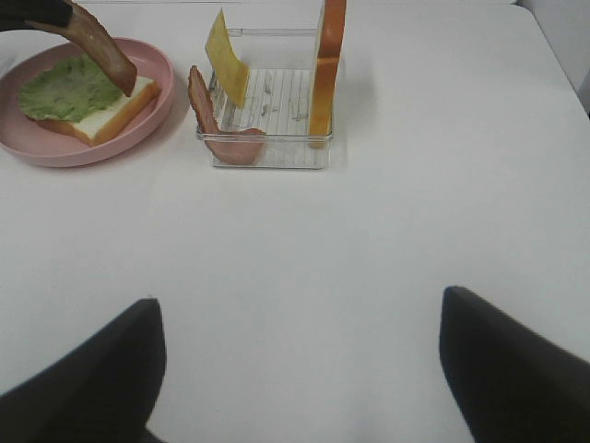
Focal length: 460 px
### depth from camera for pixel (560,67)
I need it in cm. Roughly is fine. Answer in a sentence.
It's about 57 cm away.

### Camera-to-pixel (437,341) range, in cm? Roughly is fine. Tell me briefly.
Somewhere near 35 cm.

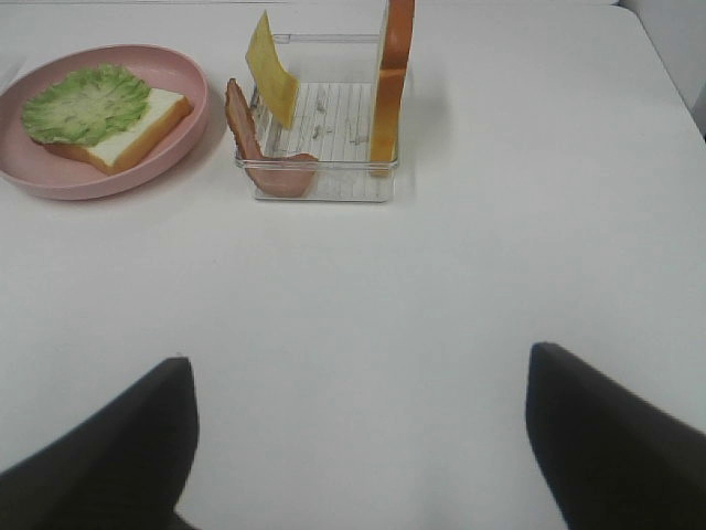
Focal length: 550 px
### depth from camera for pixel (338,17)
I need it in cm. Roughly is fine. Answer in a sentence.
It's about 65 cm away.

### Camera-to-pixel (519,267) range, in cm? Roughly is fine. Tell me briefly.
Somewhere near 42 cm.

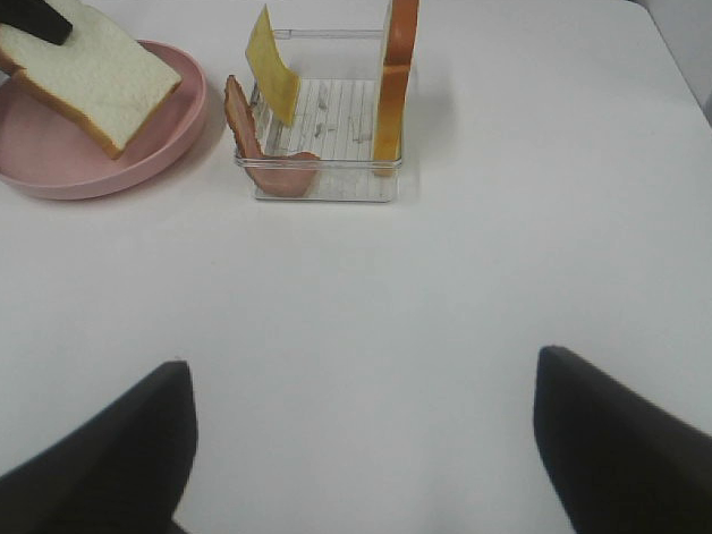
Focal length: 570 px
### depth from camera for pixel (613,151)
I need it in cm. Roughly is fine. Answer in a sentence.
It's about 50 cm away.

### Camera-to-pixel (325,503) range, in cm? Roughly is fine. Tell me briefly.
Somewhere near 33 cm.

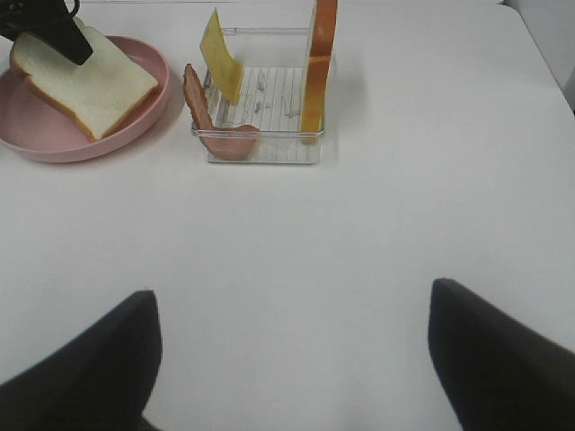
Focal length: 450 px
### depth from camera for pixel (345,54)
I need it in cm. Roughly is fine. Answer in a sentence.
It's about 59 cm away.

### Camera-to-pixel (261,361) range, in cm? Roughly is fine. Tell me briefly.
Somewhere near 34 cm.

